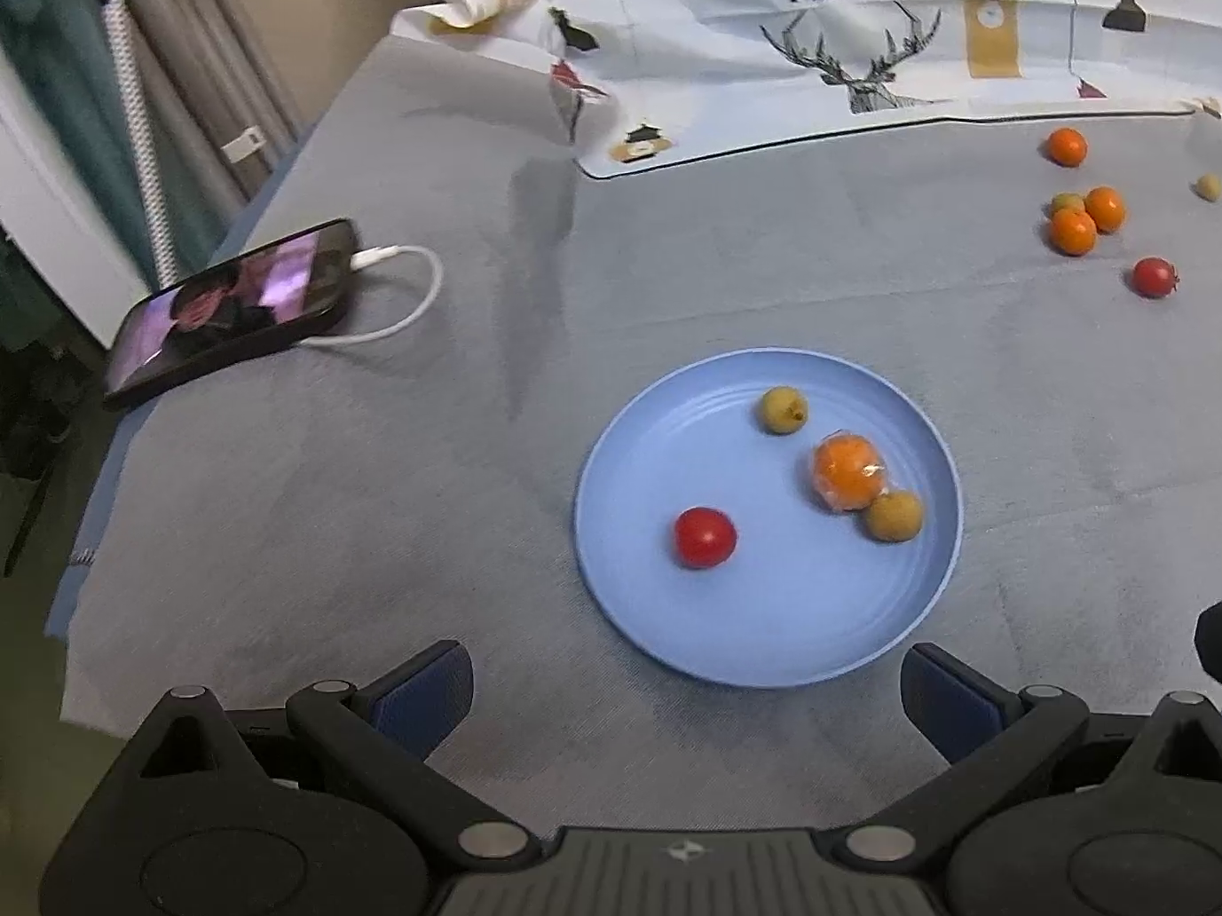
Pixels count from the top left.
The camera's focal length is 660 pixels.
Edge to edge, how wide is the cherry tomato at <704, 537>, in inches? 1.3 inches
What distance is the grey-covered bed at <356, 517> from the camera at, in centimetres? 25.2 centimetres
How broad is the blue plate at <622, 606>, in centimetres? 20.0 centimetres
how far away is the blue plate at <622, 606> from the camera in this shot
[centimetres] 31.8 centimetres
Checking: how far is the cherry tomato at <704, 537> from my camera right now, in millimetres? 326 millimetres
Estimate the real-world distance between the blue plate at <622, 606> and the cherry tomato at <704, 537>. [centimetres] 5.3 centimetres
